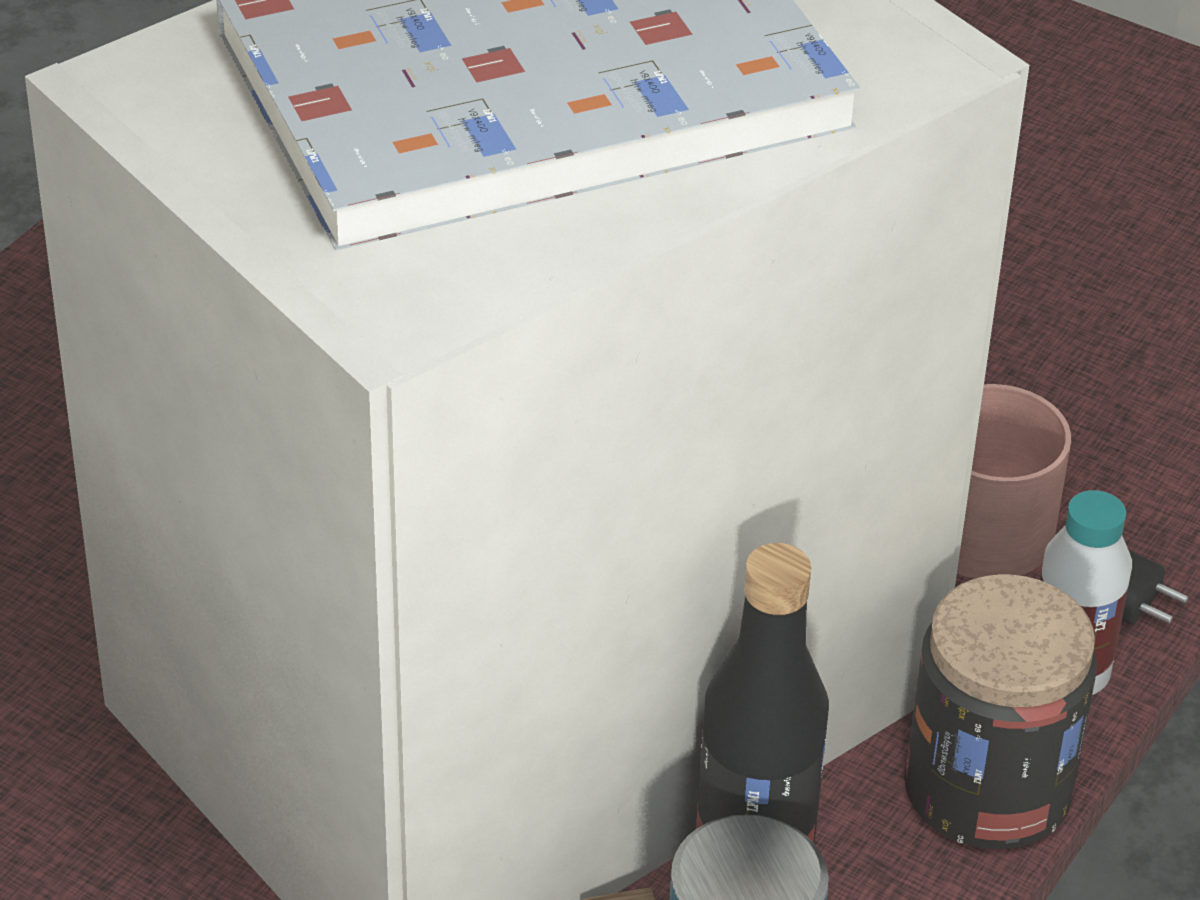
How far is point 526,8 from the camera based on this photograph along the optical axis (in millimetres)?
1405

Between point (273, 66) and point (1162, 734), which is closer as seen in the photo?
point (273, 66)

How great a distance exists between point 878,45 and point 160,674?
48.8cm

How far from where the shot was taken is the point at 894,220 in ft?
4.638

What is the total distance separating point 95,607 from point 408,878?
0.267m

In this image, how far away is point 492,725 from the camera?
1.434 meters

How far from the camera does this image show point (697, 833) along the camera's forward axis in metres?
1.482

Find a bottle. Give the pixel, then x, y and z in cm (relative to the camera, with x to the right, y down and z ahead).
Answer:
(767, 704), at (7.9, 12.0, 147.6)

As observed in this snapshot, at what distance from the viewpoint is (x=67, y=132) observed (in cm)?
138.4

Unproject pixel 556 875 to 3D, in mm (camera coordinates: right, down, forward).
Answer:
(-22, 211, 1547)

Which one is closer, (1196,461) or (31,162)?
(1196,461)

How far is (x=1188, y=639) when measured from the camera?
5.692 feet

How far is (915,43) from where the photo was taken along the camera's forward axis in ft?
4.694

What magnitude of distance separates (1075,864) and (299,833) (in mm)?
1263

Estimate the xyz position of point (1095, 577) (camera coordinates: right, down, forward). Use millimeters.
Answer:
(260, 67, 1641)

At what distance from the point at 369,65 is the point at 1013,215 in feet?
2.408

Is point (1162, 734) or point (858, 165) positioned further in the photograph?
point (1162, 734)

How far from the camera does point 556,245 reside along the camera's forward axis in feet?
4.326
